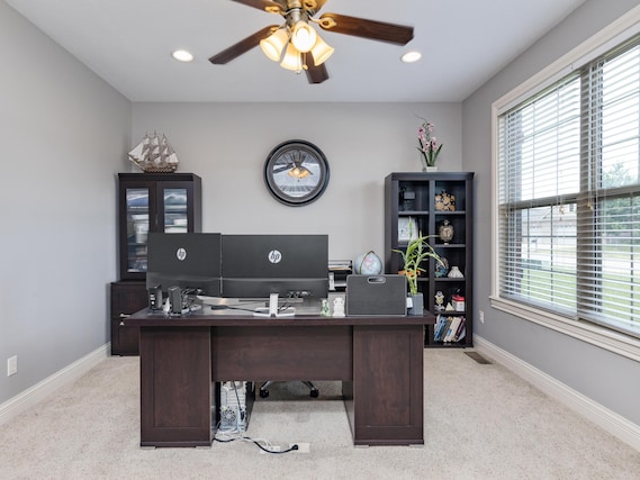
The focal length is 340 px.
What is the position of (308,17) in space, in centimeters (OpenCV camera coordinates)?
(-6, -115, 176)

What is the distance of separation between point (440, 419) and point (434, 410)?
117 mm

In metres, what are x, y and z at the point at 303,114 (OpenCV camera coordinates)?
(-0.21, -1.49, 4.03)

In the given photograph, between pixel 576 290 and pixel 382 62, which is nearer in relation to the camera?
pixel 576 290

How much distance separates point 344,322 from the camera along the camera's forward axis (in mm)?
1900

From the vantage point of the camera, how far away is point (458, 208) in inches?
156

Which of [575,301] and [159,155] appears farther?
[159,155]

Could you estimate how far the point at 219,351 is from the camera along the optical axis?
6.53 ft

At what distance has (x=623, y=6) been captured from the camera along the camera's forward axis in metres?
2.11

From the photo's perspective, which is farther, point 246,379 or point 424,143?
point 424,143

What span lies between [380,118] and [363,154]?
468mm

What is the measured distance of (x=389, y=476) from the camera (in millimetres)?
1740

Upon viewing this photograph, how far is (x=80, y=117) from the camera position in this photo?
3.01 metres

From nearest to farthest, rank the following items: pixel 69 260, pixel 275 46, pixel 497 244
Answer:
pixel 275 46
pixel 69 260
pixel 497 244

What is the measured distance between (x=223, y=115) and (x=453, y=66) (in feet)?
8.24

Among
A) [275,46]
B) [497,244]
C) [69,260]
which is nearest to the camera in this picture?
[275,46]

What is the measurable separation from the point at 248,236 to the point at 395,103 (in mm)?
2954

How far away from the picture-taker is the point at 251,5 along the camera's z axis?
1.68 metres

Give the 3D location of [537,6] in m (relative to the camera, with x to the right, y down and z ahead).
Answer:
(1.48, -1.60, 2.39)

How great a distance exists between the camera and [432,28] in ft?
8.56

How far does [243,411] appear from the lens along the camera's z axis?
210 cm

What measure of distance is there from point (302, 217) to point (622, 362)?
2978 mm

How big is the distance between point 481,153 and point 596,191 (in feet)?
4.87
